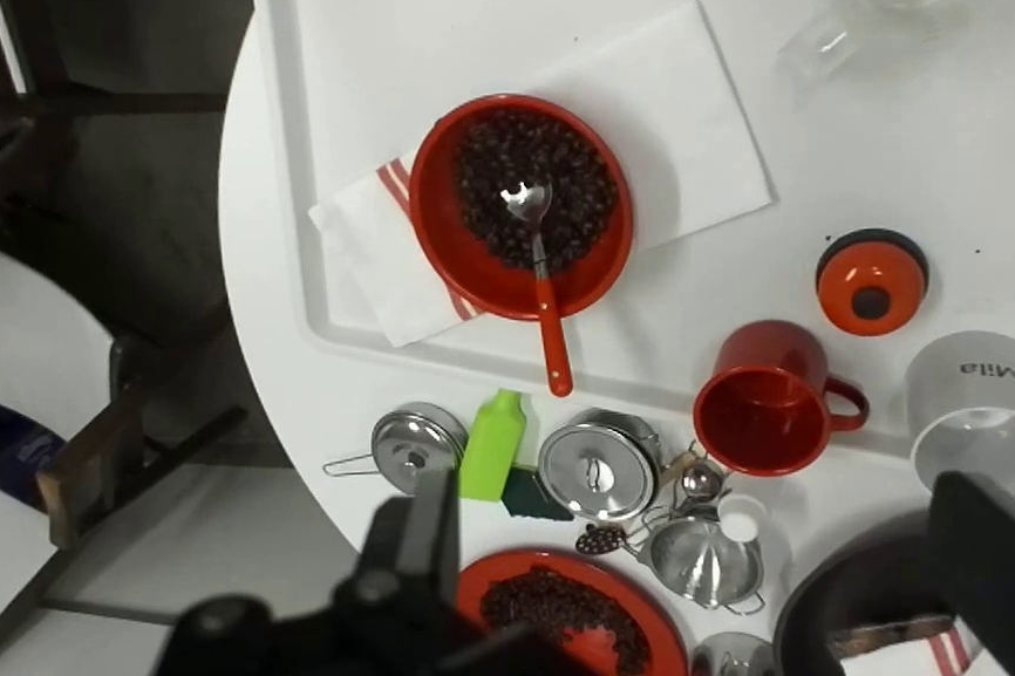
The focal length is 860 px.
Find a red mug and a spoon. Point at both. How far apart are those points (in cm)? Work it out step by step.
Red mug: at (768, 423), depth: about 63.3 cm
Spoon: at (529, 200), depth: about 62.2 cm
Offset in the image plane: about 23.9 cm
Depth offset = 63.3 - 62.2 = 1.1 cm
Distance = sqrt(offset in the image plane^2 + depth offset^2) = sqrt(23.9^2 + 1.1^2) = 23.9 cm
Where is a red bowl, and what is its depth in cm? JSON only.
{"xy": [497, 285], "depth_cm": 64.6}
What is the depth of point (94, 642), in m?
1.641
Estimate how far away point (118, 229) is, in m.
1.890
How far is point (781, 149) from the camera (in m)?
0.562
